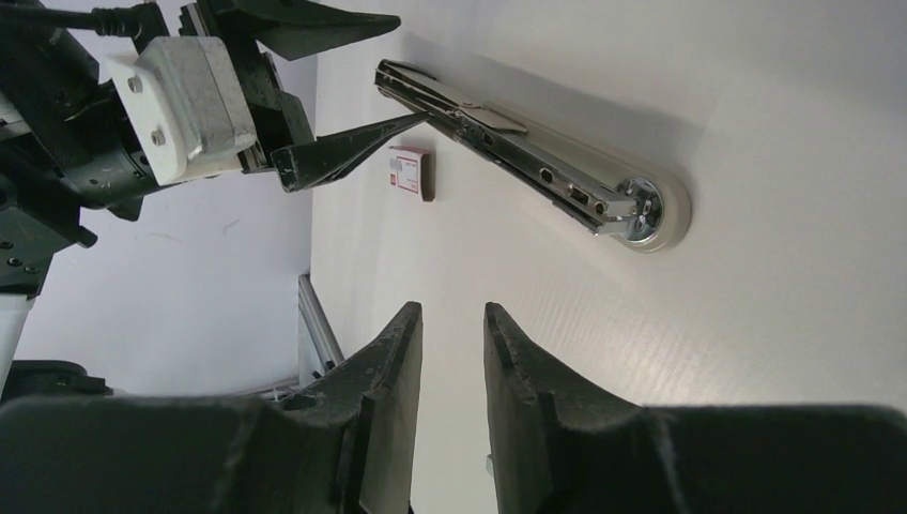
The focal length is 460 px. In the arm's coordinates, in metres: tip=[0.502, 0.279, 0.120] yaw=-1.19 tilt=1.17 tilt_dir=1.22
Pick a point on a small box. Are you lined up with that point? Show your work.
Small box: pixel (411, 160)
Where the gripper would land, going straight down: (660, 269)
Offset right in the picture ≈ -0.225 m
Offset up in the picture ≈ 0.043 m
Picture right, in the arm's axes = (cos(yaw), sin(yaw)) = (cos(-1.19), sin(-1.19)) = (0.372, -0.928)
Picture up, in the arm's axes = (-sin(yaw), cos(yaw)) = (0.928, 0.372)
Move = offset right × picture right + offset up × picture up = -0.225 × (0.372, -0.928) + 0.043 × (0.928, 0.372) = (-0.044, 0.225) m
New position = tip + move = (0.502, 0.279) + (-0.044, 0.225) = (0.458, 0.504) m
Length of the move = √((-0.044)² + 0.225²) = 0.229 m
Lined up (within 0.02 m)? 0.229 ≥ 0.02, so no
